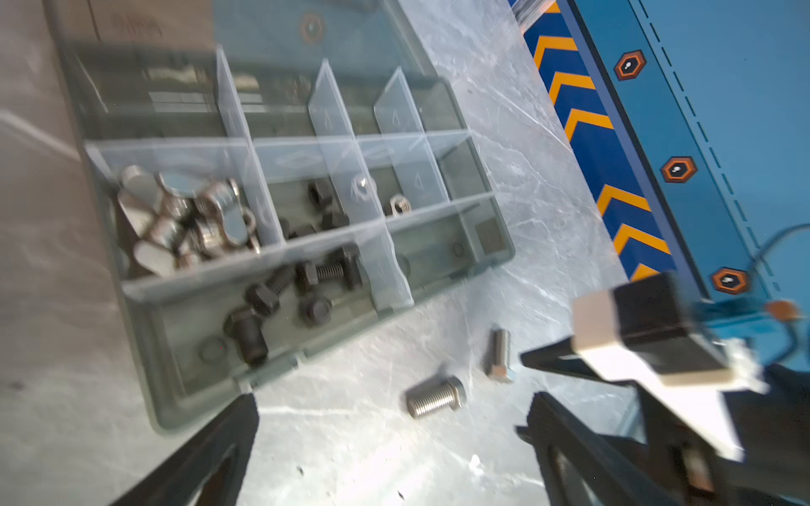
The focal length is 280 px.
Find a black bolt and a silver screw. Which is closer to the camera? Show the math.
Black bolt: at (316, 306), depth ≈ 20.8 cm
Silver screw: at (448, 394), depth ≈ 24.7 cm
Depths: 20.8 < 24.7
Closer to the camera: black bolt
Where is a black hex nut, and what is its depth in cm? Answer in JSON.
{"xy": [336, 218], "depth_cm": 22.8}
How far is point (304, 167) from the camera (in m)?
0.22
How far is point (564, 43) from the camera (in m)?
0.58
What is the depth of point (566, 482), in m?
0.08
